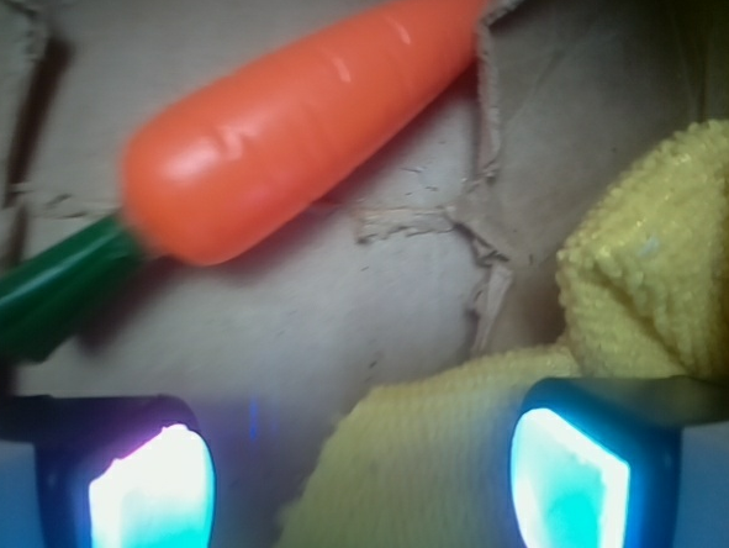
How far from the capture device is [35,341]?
2.62 inches

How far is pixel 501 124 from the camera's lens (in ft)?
0.31

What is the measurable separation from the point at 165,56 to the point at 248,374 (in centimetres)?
7.7

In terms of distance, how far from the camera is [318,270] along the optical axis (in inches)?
3.53

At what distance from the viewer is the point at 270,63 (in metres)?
0.07

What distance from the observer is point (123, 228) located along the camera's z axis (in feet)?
0.23

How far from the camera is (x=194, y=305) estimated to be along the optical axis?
0.280 ft

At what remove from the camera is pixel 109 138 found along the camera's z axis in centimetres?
8.8

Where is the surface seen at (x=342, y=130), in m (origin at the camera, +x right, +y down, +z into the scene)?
(-0.004, -0.026, 0.073)

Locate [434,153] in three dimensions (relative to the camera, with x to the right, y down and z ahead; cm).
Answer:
(1.6, -2.8, 9.5)

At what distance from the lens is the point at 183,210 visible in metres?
0.07

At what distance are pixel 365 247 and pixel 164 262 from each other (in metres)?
0.04

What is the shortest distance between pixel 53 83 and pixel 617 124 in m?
0.13

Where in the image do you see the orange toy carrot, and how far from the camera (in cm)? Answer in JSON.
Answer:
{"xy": [297, 111], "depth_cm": 6.9}

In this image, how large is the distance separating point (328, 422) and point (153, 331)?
0.138 feet

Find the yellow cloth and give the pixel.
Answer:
(656,283)
